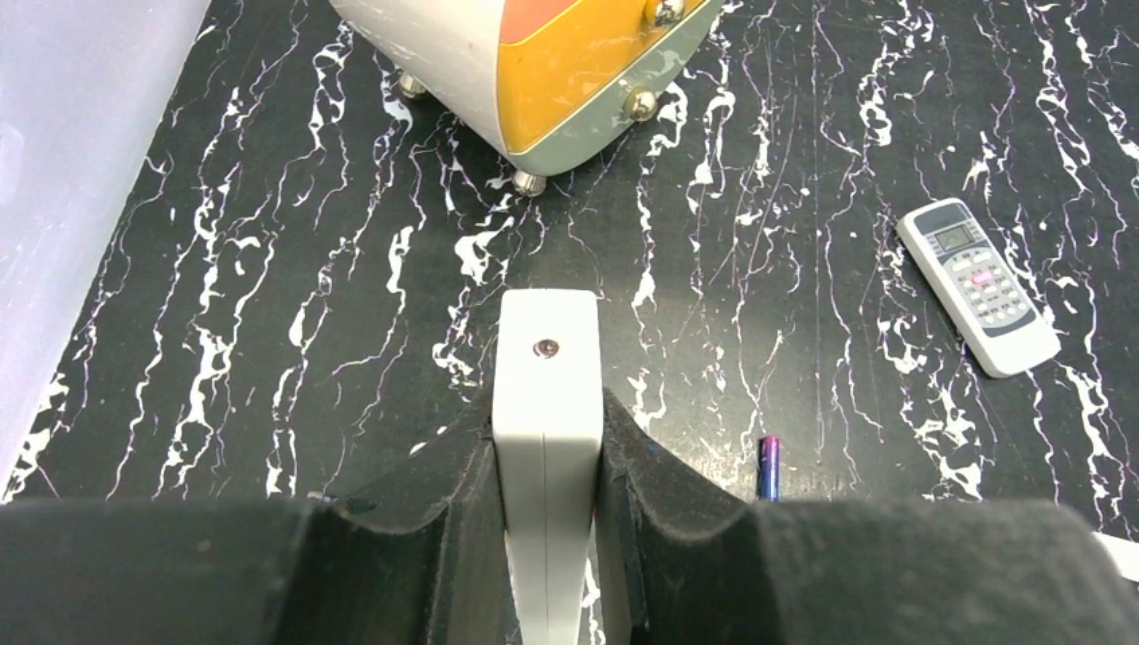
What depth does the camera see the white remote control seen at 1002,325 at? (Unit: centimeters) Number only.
40.2

